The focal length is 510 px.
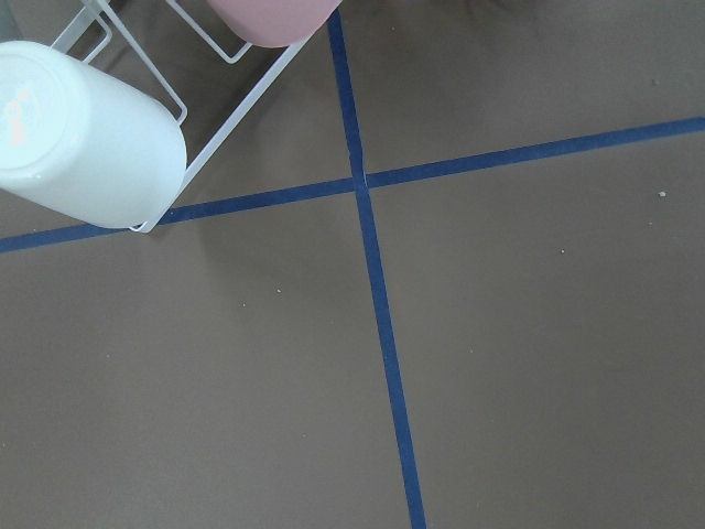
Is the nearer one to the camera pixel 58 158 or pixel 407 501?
pixel 58 158

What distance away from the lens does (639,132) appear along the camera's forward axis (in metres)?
0.345

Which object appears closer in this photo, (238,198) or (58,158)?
(58,158)

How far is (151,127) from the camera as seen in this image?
0.791ft

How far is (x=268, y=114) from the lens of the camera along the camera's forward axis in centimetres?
35.5

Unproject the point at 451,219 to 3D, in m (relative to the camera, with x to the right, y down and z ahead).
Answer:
(0.067, -0.032, 0.349)

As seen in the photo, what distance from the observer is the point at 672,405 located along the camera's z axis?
34.0cm

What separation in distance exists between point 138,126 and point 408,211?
0.181 metres

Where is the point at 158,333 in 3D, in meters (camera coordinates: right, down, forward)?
(-0.135, 0.046, 0.356)

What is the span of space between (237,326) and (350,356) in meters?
0.081

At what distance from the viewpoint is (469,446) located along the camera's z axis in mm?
346

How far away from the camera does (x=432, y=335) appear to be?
348mm

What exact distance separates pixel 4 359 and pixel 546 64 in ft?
1.407

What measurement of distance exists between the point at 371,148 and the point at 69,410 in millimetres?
279

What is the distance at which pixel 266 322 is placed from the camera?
353 millimetres

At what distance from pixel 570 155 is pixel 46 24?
0.377 m

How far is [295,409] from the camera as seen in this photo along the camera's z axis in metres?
0.351

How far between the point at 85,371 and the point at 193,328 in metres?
0.082

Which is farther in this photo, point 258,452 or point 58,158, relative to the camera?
point 258,452

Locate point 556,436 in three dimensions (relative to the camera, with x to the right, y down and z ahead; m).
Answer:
(0.137, 0.114, 0.343)

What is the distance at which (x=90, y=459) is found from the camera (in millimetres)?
357
